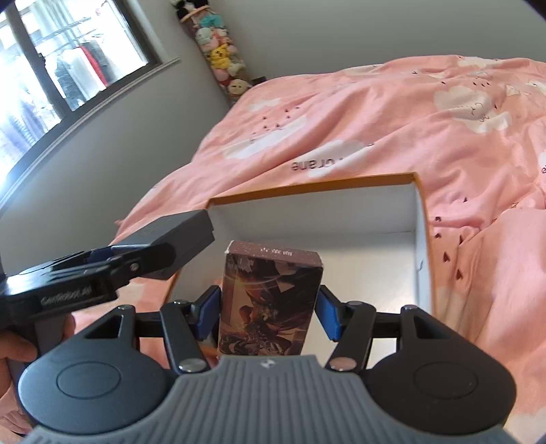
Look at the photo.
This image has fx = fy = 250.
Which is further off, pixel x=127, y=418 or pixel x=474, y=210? pixel x=474, y=210
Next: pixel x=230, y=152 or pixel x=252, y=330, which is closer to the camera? pixel x=252, y=330
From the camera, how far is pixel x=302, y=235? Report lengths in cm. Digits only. 40.6
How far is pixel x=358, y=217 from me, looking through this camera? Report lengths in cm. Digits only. 33.8
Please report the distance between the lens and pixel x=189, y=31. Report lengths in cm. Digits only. 155.5
